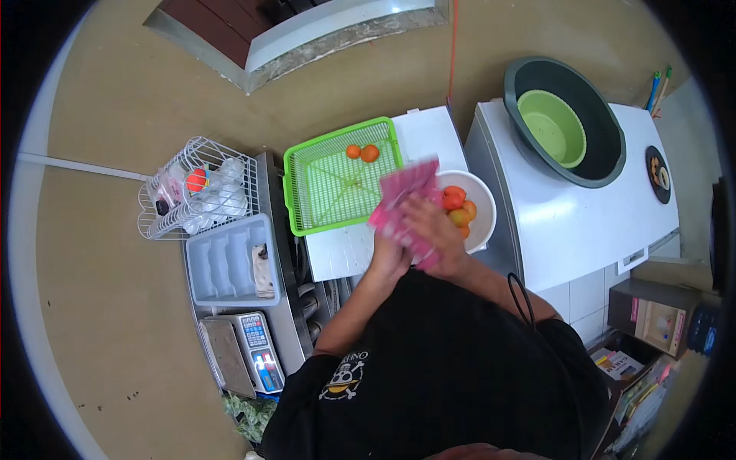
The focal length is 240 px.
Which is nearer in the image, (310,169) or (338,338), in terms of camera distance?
(338,338)

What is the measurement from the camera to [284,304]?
0.723m

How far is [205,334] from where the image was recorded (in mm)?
707

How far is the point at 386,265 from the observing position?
357mm

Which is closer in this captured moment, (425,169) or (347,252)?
(425,169)

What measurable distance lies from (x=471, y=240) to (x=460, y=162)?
220 mm

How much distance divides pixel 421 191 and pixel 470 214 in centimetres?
27.6

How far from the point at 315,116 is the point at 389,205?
526 mm

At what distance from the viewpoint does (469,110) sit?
26.96 inches

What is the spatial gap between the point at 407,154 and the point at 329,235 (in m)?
0.332

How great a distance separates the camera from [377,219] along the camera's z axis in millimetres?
314

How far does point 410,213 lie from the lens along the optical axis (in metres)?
0.304

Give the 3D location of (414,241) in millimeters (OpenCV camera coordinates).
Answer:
(62, 5, 299)

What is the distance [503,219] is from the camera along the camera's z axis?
0.644 m

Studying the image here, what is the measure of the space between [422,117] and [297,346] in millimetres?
848

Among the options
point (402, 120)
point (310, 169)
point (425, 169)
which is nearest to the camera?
point (425, 169)

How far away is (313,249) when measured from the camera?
71.9 cm

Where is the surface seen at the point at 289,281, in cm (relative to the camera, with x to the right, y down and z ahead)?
(-26.7, 15.1, 77.0)

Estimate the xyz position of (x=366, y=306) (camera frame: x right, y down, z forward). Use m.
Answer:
(-0.001, 0.113, 0.377)

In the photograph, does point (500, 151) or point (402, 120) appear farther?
point (402, 120)

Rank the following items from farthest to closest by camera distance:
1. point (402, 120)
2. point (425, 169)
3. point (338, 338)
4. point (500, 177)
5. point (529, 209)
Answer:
point (402, 120) → point (500, 177) → point (529, 209) → point (338, 338) → point (425, 169)

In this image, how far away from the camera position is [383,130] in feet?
2.135

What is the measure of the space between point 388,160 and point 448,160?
175 millimetres
